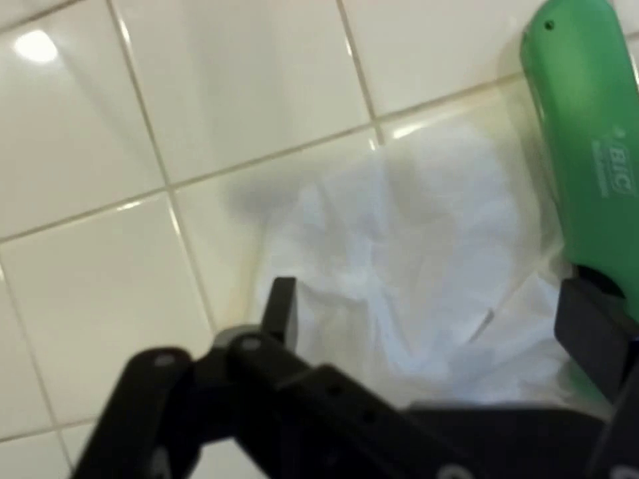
Farther one, the point at 526,97 or the point at 110,371? Answer in a sentence.
=> In this photo, of the point at 526,97 and the point at 110,371, the more distant one is the point at 110,371.
depth from camera for the lighter at 601,165
Tell me briefly.
=> The depth at the lighter at 601,165 is 0.19 m.
what is distance of the point at 424,50 to the camera
Answer in a sentence.
=> From the viewpoint of this photo, the point at 424,50 is 0.22 m away.
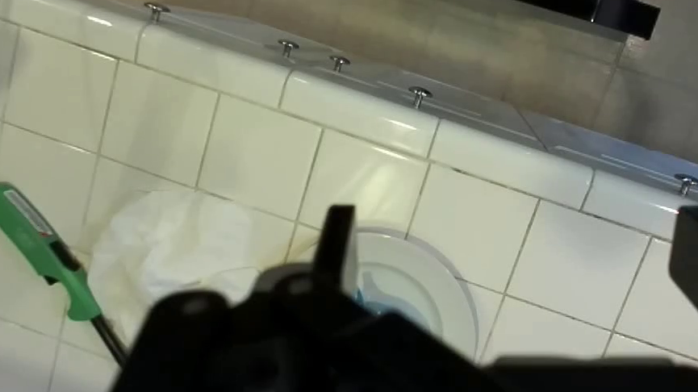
depth from camera for the tiled countertop at 476,218
Answer in a sentence.
=> The depth at the tiled countertop at 476,218 is 0.57 m.
what is distance of the point at 315,143 to the camera
Answer in a sentence.
=> From the viewpoint of this photo, the point at 315,143 is 0.59 m away.
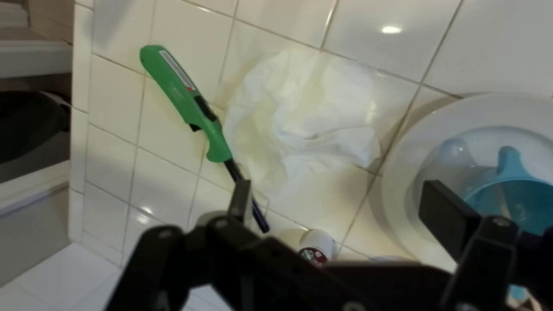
depth from camera for the point at 497,153
Tell me briefly.
=> The depth at the point at 497,153 is 0.32 m.
what is distance of the green handle at 182,95 to the camera
Answer in a sentence.
=> From the viewpoint of this photo, the green handle at 182,95 is 0.40 m away.
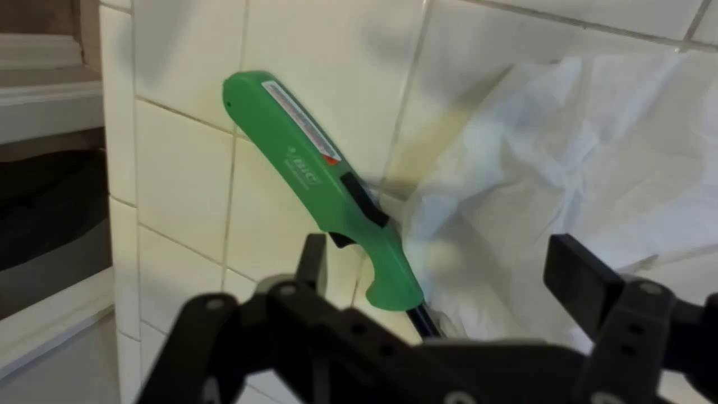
depth from camera for the lighter at 303,163
Tell me briefly.
=> The depth at the lighter at 303,163 is 0.24 m.
what is distance of the point at 419,86 to the camera
Answer in a sentence.
=> From the viewpoint of this photo, the point at 419,86 is 0.22 m away.
